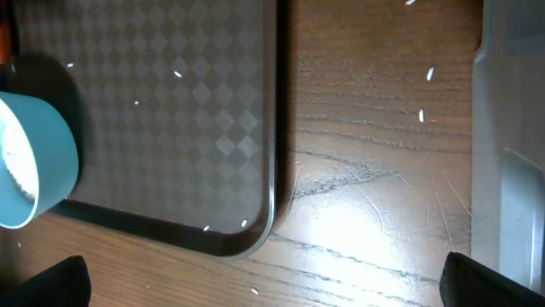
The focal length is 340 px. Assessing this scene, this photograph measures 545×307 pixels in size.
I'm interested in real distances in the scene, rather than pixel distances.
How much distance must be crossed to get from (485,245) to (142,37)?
25.8 centimetres

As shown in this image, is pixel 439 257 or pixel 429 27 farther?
pixel 439 257

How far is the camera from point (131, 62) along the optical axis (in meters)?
0.257

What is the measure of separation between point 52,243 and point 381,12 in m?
0.378

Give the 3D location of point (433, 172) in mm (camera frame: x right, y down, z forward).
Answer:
(90, 11, 192)

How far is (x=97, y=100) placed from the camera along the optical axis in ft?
0.917

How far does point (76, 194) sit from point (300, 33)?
25.5 centimetres

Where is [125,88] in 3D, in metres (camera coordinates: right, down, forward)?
(-0.114, -0.051, 0.265)

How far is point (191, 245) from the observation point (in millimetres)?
263

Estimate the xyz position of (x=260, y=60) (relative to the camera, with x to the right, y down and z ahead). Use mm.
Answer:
(-7, -58, 215)

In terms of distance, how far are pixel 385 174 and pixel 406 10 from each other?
0.091m

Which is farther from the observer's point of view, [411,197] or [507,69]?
[411,197]

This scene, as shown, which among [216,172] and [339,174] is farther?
[216,172]

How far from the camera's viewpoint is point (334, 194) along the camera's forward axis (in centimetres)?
21.8

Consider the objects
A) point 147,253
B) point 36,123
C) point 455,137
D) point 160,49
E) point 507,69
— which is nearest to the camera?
point 507,69

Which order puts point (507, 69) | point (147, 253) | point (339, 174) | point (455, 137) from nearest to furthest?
1. point (507, 69)
2. point (455, 137)
3. point (339, 174)
4. point (147, 253)

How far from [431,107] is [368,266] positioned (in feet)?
0.347

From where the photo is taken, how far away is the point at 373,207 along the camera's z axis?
8.25 inches

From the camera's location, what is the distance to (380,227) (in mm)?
211

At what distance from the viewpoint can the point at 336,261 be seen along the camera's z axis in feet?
0.744

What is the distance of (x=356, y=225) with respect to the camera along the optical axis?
0.710 ft

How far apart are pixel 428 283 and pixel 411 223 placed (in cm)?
3.9

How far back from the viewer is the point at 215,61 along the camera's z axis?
228 millimetres
